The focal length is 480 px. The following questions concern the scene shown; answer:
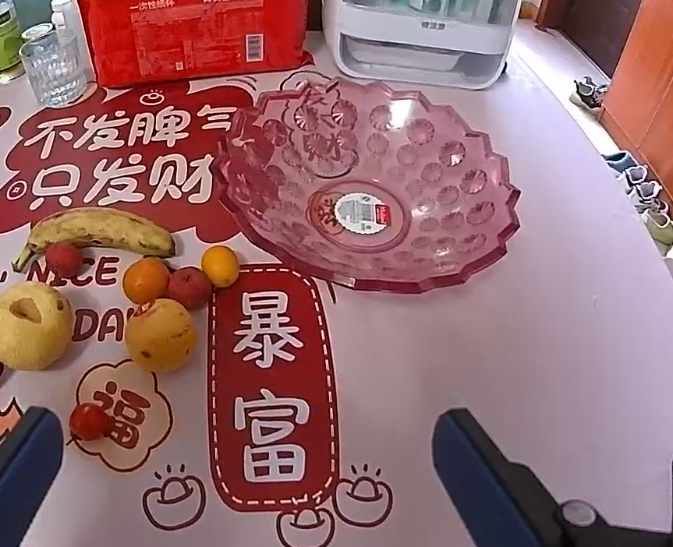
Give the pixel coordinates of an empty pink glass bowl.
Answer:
[369, 192]

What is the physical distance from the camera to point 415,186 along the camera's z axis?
0.485 m

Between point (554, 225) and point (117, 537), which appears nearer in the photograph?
point (117, 537)

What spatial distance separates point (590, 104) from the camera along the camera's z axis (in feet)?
6.812

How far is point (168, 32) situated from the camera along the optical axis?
51.2 centimetres

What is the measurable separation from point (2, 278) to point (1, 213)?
0.096 metres

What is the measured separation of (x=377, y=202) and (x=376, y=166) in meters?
0.049

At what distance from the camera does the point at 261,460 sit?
317 mm

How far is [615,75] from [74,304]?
241.1 cm

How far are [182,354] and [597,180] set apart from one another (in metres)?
0.554

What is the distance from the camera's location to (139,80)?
556 millimetres

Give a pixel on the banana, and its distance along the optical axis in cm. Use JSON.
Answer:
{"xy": [97, 235], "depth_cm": 38.4}

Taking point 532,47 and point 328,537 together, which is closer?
point 328,537

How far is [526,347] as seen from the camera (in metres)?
0.401

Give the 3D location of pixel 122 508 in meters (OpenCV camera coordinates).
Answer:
(-0.143, 0.166, 0.278)

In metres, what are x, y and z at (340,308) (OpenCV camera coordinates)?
(0.003, 0.030, 0.401)

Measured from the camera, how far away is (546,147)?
587 mm

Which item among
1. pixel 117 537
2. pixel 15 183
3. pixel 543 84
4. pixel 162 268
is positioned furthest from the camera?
pixel 543 84

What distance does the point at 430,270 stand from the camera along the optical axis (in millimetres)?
376
